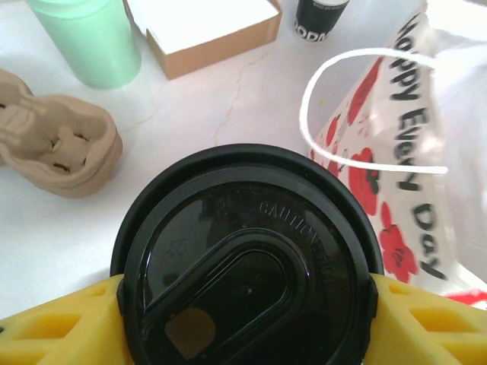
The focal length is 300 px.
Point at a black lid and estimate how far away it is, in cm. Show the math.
Pixel: (246, 251)
Edge pixels: (113, 255), (380, 253)
Size in the image = √((380 − 113)² + (255 − 253)²) = 267 px
True size ≈ 8.6 cm
Distance = focal length × true size / size in the image = 300 × 8.6 / 267 = 9.7 cm
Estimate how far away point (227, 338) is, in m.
0.091
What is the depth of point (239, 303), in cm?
9.2
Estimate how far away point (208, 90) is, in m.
0.482
